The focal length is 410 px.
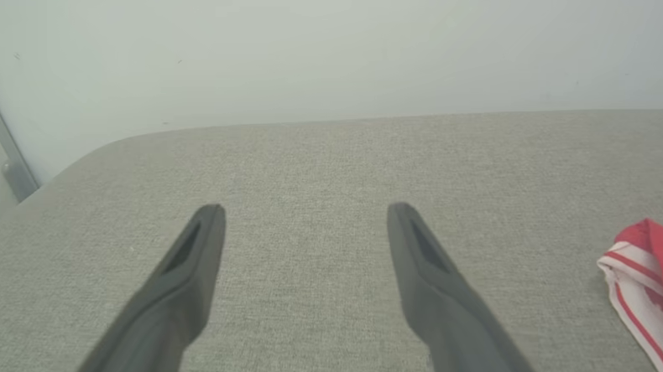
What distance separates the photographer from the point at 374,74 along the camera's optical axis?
65.7 cm

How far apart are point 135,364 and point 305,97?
2.131 feet

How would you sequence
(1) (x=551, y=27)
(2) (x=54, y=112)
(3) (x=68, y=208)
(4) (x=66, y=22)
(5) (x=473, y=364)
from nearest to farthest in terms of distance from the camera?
(5) (x=473, y=364) < (3) (x=68, y=208) < (1) (x=551, y=27) < (4) (x=66, y=22) < (2) (x=54, y=112)

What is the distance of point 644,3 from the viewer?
1.854 feet

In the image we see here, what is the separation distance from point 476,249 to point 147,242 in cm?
24.2

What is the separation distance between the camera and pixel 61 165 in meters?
0.835

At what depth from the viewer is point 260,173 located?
1.271 feet

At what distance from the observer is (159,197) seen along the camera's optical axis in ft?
1.219

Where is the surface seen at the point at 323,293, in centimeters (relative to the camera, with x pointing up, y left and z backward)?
(-6.7, 0.5, -25.3)

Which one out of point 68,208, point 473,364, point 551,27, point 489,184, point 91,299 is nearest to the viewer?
point 473,364

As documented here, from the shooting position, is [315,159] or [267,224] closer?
[267,224]

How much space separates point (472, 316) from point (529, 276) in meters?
0.203

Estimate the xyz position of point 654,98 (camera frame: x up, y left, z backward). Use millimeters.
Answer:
(136, -500, -629)

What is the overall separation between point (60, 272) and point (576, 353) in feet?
1.116

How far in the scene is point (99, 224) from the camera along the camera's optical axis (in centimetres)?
34.6

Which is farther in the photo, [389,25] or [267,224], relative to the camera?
[389,25]

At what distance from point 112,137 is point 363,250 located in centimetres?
68.8

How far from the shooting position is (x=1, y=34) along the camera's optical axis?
69.2 centimetres

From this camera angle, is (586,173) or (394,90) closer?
(586,173)

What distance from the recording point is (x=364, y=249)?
28.1 cm

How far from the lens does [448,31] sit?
61.2 centimetres

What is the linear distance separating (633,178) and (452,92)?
0.371 meters

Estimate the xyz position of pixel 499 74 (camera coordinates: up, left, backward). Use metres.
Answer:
(0.173, -0.261, -0.638)
